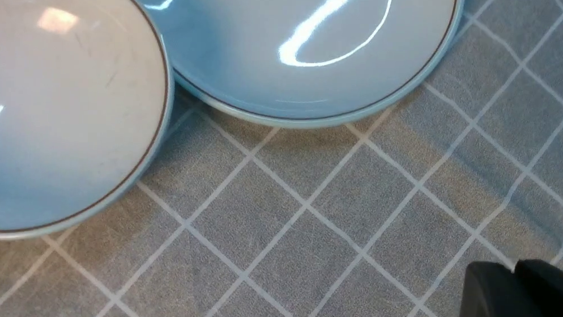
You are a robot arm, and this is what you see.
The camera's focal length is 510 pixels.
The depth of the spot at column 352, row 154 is 10.9 in.
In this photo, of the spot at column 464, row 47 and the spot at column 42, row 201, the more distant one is the spot at column 464, row 47.
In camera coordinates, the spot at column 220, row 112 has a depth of 10.8 in.
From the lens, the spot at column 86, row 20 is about 10.9 in away.
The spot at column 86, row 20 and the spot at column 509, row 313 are 10.1 in apart.
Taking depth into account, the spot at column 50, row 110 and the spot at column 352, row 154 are 6.2 in apart.
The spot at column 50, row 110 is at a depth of 10.7 in.
